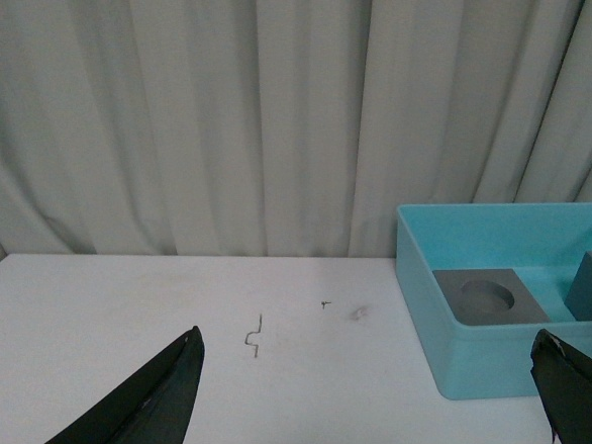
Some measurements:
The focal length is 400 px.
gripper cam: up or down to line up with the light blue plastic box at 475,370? down
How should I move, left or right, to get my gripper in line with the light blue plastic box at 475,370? right
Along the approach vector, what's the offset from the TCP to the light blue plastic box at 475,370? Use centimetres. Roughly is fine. 18 cm
